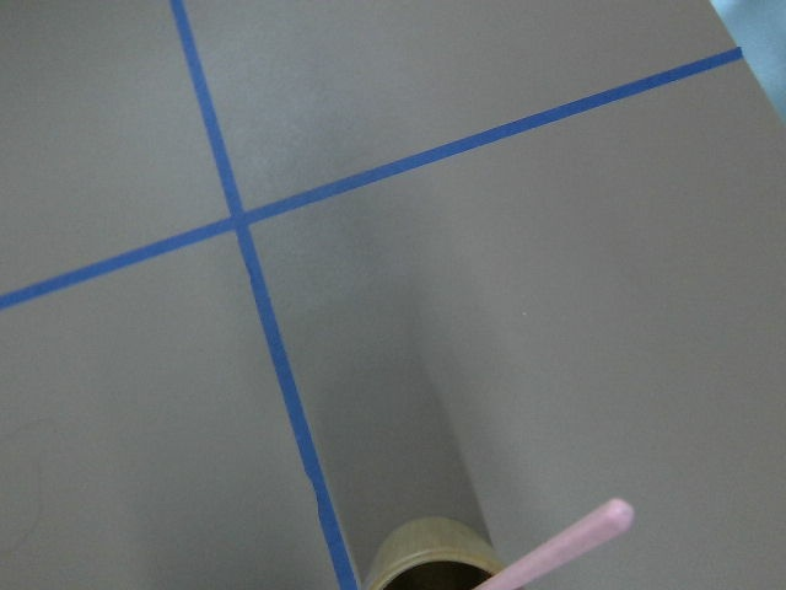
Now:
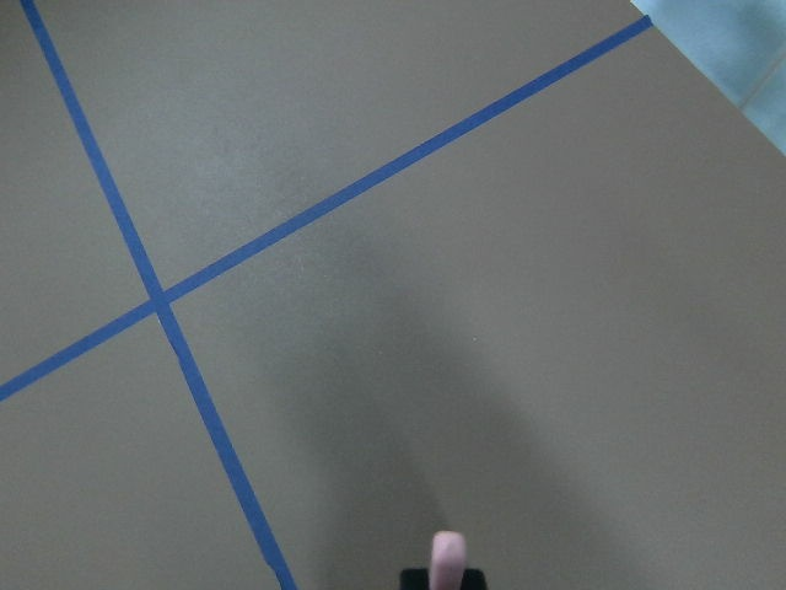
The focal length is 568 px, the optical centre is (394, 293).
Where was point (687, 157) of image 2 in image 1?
[747, 190]
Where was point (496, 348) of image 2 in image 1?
[542, 326]
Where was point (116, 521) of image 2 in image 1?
[174, 411]
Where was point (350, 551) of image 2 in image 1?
[381, 476]
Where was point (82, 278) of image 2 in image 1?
[169, 185]
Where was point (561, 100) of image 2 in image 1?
[644, 111]
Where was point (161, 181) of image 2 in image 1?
[256, 108]
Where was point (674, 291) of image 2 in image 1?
[710, 308]
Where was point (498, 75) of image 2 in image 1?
[590, 74]
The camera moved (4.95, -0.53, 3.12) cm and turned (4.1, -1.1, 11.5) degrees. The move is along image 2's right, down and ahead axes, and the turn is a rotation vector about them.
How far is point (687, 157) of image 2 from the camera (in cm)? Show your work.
Same point in image 1: (747, 190)
Lens distortion: small
Corrected for the turn = (747, 190) rotated by (-4.1, 1.1, -11.5) degrees = (733, 161)
Parallax in x = 733 - 687 = 46 px
Pixels from centre = 733 - 394 = 339 px
Depth = (focal length * move right - pixels from centre * move ahead) / parallax = (568 * 4.95 - 339 * 3.12) / 46 = (2811.6 - 1057.68) / 46 = 1753.92 / 46 = 38.1 cm
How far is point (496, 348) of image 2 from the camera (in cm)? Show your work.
Same point in image 1: (542, 326)
Lens distortion: small
Corrected for the turn = (542, 326) rotated by (-4.1, 1.1, -11.5) degrees = (562, 335)
Parallax in x = 562 - 496 = 66 px
Pixels from centre = 562 - 394 = 168 px
Depth = (focal length * move right - pixels from centre * move ahead) / parallax = (568 * 4.95 - 168 * 3.12) / 66 = (2811.6 - 524.16) / 66 = 2287.44 / 66 = 34.7 cm
